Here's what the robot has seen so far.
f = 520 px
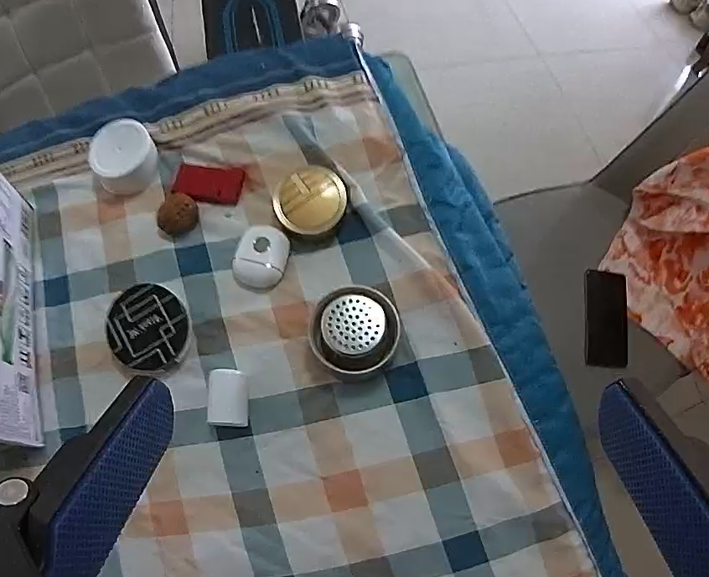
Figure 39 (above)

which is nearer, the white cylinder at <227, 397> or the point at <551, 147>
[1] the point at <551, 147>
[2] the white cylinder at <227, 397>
2
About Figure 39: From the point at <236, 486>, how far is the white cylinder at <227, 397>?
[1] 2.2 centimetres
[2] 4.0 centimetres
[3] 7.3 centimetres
3
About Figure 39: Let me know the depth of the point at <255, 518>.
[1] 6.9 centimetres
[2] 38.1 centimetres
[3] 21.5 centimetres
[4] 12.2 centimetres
2
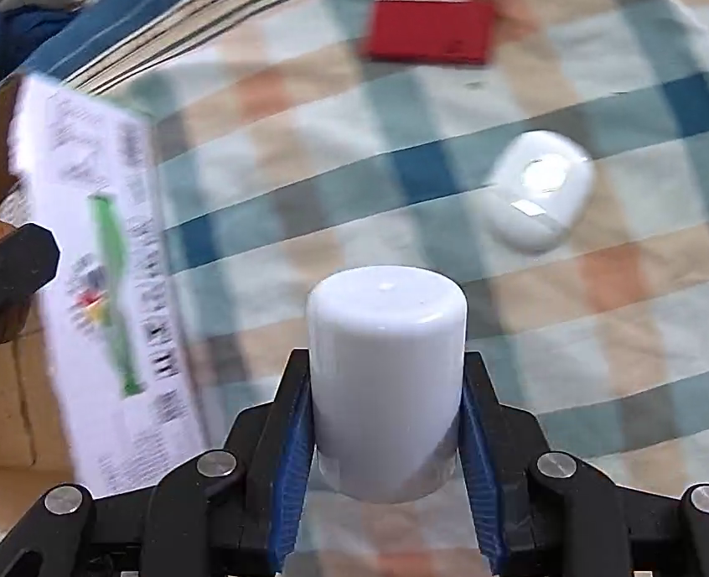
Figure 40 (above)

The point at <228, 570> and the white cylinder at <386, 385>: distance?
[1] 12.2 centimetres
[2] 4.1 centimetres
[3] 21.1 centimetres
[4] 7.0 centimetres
2
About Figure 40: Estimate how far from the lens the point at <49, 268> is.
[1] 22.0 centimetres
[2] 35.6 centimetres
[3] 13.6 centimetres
3
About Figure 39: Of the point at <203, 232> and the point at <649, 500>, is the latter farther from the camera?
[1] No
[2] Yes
1
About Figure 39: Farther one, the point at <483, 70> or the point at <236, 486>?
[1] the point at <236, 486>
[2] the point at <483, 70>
2
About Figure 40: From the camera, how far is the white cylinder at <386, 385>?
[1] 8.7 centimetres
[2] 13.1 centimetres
1
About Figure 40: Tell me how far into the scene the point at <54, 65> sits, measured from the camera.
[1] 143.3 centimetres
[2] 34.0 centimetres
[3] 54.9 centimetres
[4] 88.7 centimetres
2
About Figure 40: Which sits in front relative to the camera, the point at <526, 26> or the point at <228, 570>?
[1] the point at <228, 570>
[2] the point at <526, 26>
1
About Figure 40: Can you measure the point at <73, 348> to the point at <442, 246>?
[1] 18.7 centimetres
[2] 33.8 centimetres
1
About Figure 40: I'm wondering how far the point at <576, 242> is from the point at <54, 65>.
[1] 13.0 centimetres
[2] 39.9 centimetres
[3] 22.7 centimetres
2
